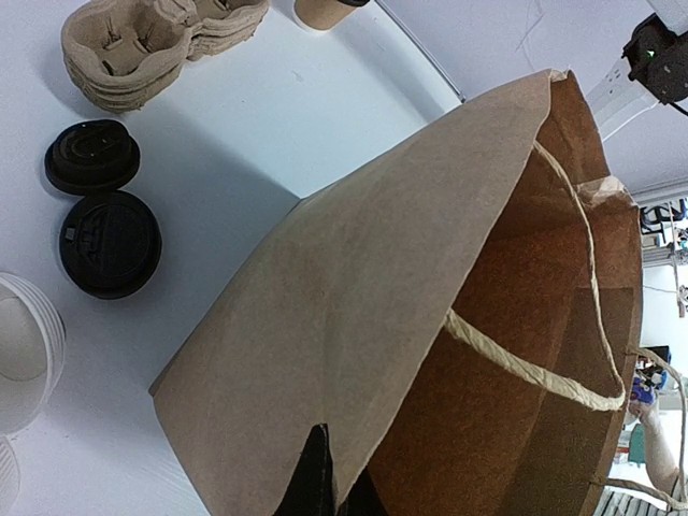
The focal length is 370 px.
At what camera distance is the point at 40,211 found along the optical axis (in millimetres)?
253

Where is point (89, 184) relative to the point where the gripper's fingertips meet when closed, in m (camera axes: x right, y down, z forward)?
(-0.196, -0.107, 0.153)

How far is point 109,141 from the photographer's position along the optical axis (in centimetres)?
26.5

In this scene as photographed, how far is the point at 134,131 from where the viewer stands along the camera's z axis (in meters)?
0.312

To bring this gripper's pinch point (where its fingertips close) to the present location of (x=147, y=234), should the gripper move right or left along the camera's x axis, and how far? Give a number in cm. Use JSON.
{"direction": "left", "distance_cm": 15.2}

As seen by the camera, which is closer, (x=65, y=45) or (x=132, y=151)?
(x=65, y=45)

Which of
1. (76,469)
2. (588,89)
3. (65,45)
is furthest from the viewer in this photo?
(588,89)

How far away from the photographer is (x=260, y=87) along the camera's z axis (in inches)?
15.59

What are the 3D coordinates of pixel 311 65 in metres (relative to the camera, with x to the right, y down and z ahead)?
(-0.030, -0.248, 0.443)

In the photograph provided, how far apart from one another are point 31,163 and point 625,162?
95.3 centimetres

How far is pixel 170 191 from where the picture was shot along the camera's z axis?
32.7cm

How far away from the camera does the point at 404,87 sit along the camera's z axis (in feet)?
1.769

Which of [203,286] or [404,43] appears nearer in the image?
[203,286]

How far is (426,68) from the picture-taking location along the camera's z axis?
584mm

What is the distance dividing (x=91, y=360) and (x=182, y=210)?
0.166 m

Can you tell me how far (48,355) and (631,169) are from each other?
92.1 centimetres

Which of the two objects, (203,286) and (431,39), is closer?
(203,286)

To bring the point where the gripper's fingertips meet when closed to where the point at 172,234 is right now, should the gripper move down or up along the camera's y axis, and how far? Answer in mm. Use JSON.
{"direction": "up", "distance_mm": 69}

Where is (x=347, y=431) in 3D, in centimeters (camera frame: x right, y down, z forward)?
(0.3, 4.2, 7.9)

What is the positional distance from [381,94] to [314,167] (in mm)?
184

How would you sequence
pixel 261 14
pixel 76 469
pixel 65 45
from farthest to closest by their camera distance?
pixel 261 14, pixel 76 469, pixel 65 45

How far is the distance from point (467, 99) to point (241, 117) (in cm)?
49.9

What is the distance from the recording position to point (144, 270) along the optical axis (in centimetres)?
27.3

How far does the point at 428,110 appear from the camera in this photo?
1.847ft

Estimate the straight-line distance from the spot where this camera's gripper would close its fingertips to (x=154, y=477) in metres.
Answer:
0.294

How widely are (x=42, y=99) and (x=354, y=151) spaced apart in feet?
1.223

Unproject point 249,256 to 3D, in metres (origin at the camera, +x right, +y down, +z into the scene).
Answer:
(-0.081, 0.005, 0.348)
